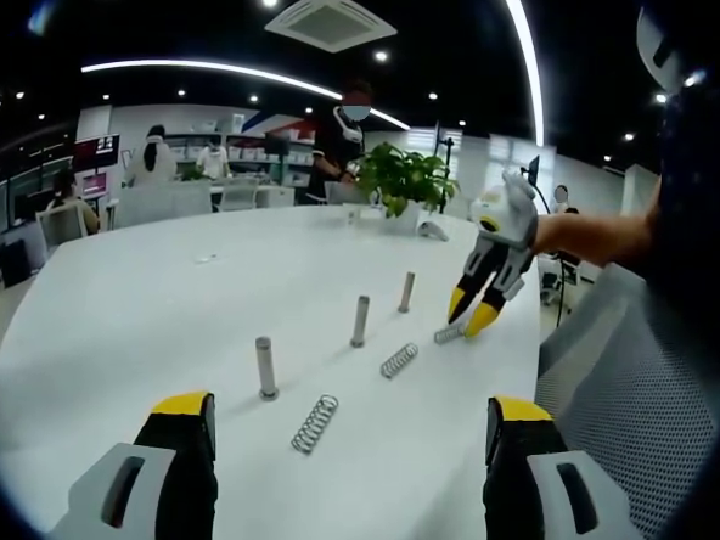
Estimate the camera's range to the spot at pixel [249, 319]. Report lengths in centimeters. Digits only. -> 29.4
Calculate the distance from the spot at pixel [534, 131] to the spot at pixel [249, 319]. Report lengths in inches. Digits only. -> 206.0
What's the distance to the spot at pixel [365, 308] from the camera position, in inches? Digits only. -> 10.0
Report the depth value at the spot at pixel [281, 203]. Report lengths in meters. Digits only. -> 3.175
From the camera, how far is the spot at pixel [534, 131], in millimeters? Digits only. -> 3390
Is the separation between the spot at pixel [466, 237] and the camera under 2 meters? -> yep
